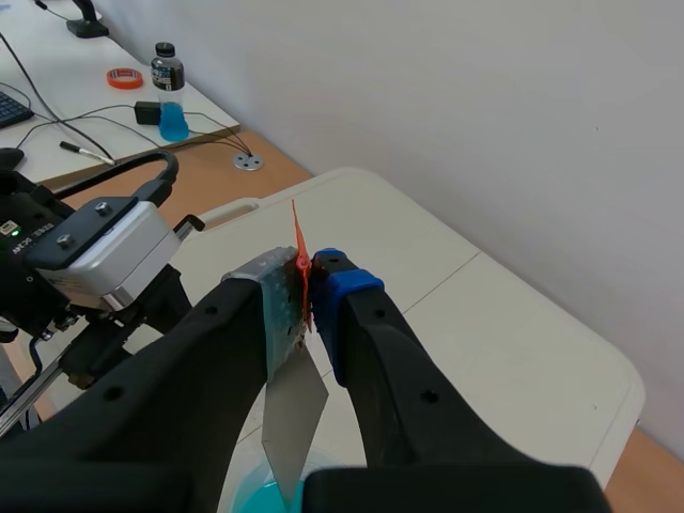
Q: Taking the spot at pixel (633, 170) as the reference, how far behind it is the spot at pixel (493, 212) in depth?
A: about 178 mm
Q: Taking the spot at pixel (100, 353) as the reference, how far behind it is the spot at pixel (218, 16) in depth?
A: about 814 mm
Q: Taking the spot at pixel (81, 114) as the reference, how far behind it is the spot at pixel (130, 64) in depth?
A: about 221 mm
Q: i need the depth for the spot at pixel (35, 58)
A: about 1177 mm
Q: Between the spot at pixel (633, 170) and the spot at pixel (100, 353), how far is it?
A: about 643 mm
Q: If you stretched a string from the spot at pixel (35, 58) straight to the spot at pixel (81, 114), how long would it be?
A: about 342 mm
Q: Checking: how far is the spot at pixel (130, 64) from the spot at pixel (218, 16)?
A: about 399 mm
